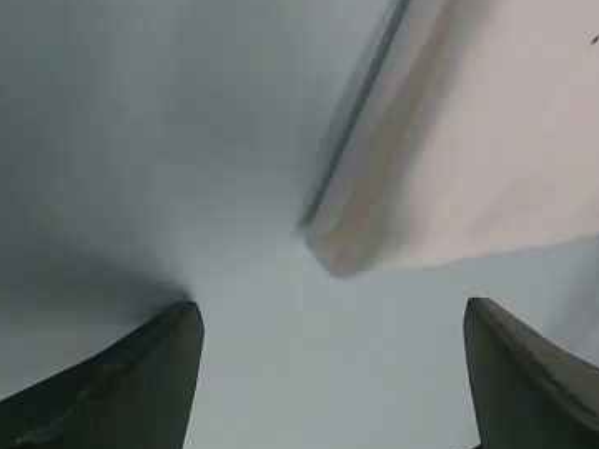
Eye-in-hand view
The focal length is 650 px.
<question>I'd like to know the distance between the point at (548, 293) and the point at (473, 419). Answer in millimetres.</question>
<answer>100 mm</answer>
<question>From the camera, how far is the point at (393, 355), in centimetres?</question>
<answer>24.7 cm</answer>
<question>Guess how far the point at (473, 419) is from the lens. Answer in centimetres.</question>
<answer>38.1 cm</answer>
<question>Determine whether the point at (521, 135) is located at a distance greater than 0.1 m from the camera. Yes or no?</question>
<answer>Yes</answer>
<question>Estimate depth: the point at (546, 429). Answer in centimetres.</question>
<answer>9.0 cm</answer>
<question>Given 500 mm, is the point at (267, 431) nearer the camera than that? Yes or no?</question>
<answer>Yes</answer>
